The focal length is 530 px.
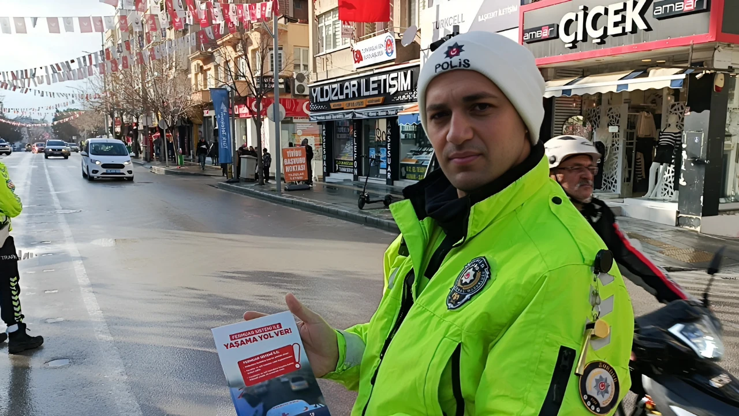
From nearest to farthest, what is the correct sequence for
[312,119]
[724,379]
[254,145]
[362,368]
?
[362,368]
[724,379]
[312,119]
[254,145]

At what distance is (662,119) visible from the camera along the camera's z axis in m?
11.7

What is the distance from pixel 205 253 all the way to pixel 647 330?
23.5ft

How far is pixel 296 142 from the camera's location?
29.3 meters

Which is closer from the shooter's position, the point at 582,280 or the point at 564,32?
the point at 582,280

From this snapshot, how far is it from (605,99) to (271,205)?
30.3 ft

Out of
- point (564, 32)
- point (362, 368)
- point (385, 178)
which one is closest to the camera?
point (362, 368)

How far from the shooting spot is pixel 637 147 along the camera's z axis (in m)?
12.9

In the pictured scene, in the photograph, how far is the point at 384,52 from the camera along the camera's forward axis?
18.4 meters

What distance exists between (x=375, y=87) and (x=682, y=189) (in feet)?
36.9

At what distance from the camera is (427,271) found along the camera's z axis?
4.54ft

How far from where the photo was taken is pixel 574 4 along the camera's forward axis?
36.6 ft

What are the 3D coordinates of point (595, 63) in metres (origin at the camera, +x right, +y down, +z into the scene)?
(5.01, -3.19, 11.78)

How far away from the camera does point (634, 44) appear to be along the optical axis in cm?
1009

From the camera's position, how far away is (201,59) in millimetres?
38500

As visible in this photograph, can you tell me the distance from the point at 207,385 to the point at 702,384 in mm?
3147

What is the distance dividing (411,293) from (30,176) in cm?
2846

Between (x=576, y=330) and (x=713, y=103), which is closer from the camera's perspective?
(x=576, y=330)

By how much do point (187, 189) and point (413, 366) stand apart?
19.6 metres

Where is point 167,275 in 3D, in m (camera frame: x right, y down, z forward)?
(-2.64, 0.88, 6.97)

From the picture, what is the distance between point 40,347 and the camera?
4.63 meters

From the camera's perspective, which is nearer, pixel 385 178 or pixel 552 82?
pixel 552 82

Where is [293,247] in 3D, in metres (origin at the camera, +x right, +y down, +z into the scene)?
(-1.29, 0.67, 8.95)
